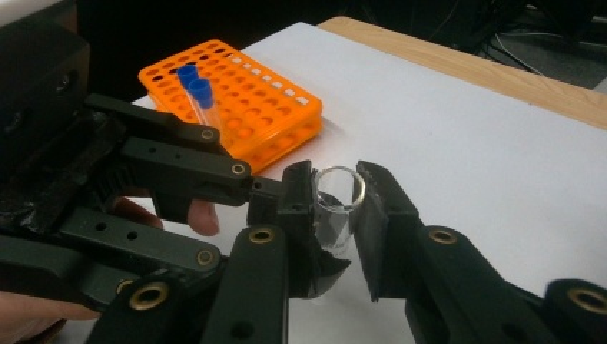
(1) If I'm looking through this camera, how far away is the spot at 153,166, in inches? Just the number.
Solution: 4.9
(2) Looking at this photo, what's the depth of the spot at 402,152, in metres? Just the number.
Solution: 0.316
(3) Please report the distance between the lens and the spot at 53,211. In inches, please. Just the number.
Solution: 3.9
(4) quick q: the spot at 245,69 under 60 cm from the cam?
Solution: Yes
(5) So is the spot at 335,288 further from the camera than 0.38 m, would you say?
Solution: No
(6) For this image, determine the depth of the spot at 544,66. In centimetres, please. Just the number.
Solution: 140.2
